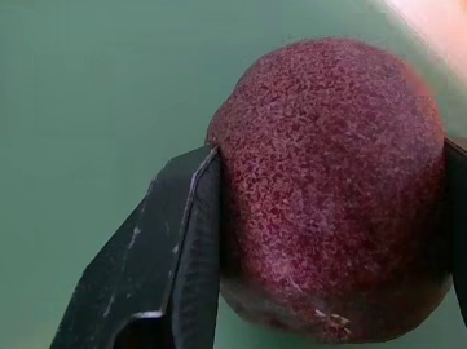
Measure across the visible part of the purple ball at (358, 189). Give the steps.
Actual size: about 3.8 cm
Edge pixels: (223, 193), (443, 188)
Size in the image = sqrt((443 - 223)^2 + (193 - 188)^2) = 220 px
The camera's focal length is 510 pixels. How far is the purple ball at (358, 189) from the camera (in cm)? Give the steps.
Depth = focal length * actual size / size in the image = 510 * 3.8 / 220 = 8.8 cm
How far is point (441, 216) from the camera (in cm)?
8.7
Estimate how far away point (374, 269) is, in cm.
7.9
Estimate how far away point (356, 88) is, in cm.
9.2
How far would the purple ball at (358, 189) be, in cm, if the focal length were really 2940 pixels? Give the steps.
Depth = focal length * actual size / size in the image = 2940 * 3.8 / 220 = 50.8 cm
